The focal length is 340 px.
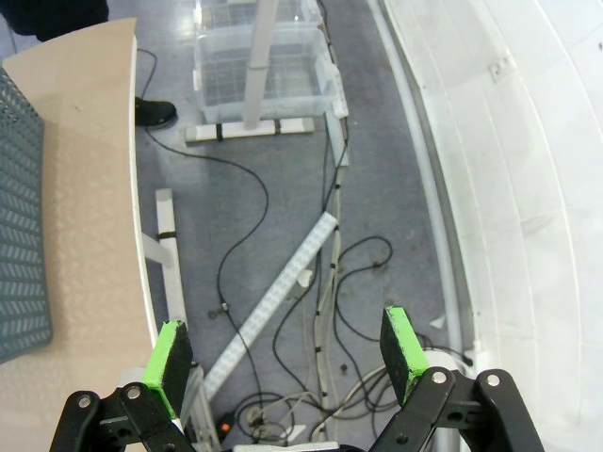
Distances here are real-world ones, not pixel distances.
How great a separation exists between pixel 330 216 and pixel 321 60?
0.656 meters

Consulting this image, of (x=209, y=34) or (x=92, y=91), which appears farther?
(x=209, y=34)

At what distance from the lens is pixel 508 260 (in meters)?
1.033

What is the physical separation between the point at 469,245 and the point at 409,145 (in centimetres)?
49.9

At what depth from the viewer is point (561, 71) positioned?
66.4 cm

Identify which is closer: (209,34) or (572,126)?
(572,126)

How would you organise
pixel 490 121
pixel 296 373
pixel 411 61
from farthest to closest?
pixel 411 61, pixel 296 373, pixel 490 121

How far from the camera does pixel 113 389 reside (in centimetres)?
29.3

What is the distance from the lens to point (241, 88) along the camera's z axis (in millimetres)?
1301

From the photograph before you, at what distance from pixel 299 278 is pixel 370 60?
105.7 cm

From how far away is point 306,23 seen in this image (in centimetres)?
125.0

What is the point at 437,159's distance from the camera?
1.352 metres

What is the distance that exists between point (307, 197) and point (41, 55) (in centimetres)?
103.2

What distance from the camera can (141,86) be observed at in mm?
1238

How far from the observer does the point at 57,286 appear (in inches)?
11.78

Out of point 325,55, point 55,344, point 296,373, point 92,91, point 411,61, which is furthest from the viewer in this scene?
point 411,61

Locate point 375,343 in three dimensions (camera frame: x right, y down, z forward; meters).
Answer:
(0.283, 0.413, 1.243)

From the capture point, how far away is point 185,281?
45.70 inches

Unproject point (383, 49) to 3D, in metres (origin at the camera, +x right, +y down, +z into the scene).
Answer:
(0.404, -0.912, 1.471)

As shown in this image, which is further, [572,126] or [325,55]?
[325,55]

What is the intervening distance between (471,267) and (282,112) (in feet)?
3.145

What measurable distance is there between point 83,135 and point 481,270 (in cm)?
129.0

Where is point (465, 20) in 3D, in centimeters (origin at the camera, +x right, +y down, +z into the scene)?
(60.7, -79.5, 97.9)
